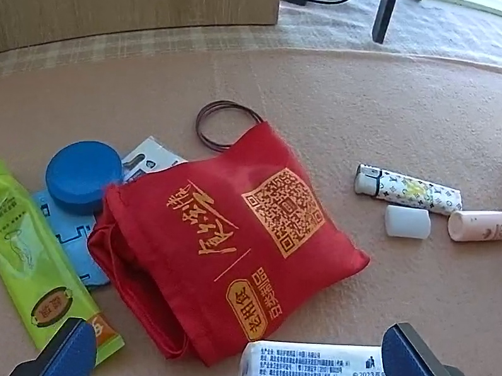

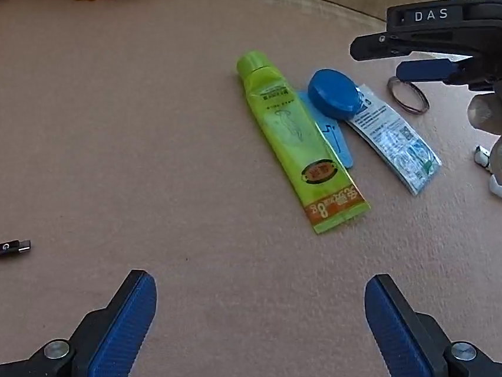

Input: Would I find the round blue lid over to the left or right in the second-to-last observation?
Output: left
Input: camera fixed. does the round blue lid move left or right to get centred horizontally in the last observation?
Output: left
